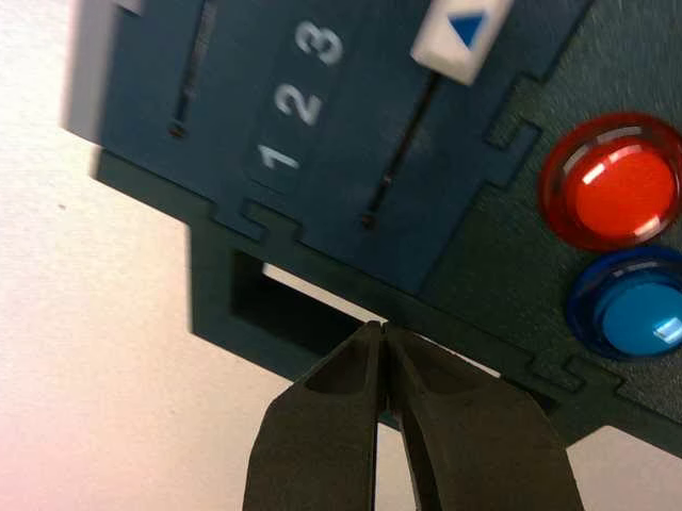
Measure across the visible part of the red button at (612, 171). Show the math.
Actual size ≈ 3.1 cm
Opposite edges: (604, 118), (624, 247)
Apparent size = √((624 - 604)² + (247 - 118)²) = 131 px
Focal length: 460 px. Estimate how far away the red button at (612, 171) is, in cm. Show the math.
Distance from the camera = focal length · actual size / apparent size = 460 · 3.1 / 131 = 10.9 cm
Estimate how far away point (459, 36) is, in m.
0.10
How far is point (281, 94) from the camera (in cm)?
11.6
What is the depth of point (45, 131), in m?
0.23
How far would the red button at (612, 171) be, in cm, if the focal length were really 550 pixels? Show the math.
Distance from the camera = focal length · actual size / apparent size = 550 · 3.1 / 131 = 13.0 cm
